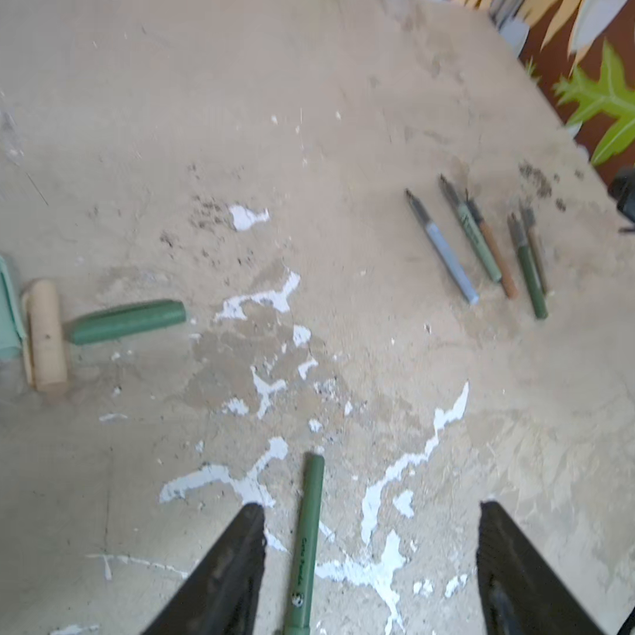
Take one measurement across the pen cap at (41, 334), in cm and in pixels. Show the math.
True span: about 5.9 cm
Edge pixels: (34, 280), (50, 391)
Span in pixels = sqrt((50 - 34)^2 + (391 - 280)^2) = 112 px
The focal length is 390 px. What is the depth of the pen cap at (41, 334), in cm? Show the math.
Depth = focal length * true span / span in pixels = 390 * 5.9 / 112 = 20.5 cm
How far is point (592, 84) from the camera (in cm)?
64.5
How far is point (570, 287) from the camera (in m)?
0.446
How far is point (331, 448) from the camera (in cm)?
25.8
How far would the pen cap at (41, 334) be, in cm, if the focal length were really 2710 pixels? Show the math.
Depth = focal length * true span / span in pixels = 2710 * 5.9 / 112 = 142.8 cm
